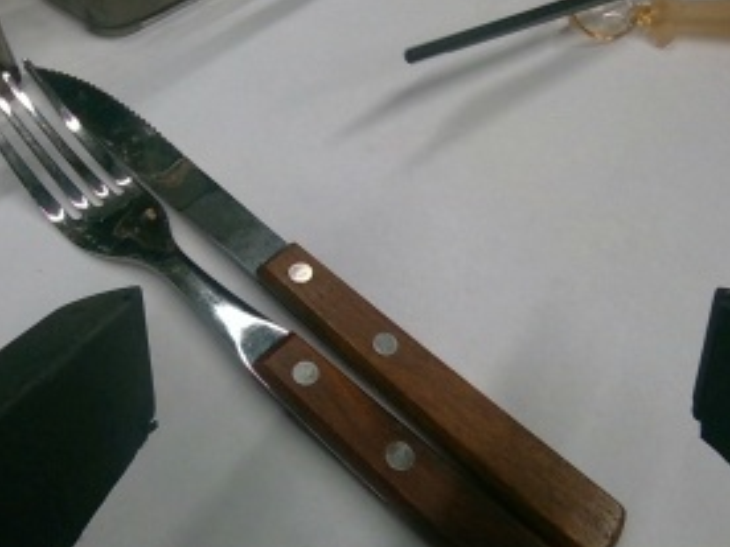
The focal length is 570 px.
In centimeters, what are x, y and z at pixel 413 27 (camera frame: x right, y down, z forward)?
(1.9, -9.7, 22.4)

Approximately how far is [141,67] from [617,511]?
187 millimetres

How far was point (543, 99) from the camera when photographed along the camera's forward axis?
208 mm

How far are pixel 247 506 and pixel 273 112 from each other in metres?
0.121

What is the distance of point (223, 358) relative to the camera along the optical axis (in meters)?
0.135

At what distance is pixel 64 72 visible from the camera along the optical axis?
0.602ft

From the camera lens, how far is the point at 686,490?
13.1 centimetres

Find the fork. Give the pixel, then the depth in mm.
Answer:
(194, 302), 138 mm

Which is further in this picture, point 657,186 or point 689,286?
point 657,186

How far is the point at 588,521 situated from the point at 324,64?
0.537ft

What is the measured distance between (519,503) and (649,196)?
0.388 ft

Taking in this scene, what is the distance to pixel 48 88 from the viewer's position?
0.173m

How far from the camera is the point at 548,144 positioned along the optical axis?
19.5cm

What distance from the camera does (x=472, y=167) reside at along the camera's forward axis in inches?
7.20

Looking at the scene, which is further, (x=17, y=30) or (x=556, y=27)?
(x=556, y=27)

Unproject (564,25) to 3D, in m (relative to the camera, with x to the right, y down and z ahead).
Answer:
(0.084, -0.105, 0.239)

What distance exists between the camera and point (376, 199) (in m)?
0.170

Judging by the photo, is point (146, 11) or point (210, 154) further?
point (146, 11)
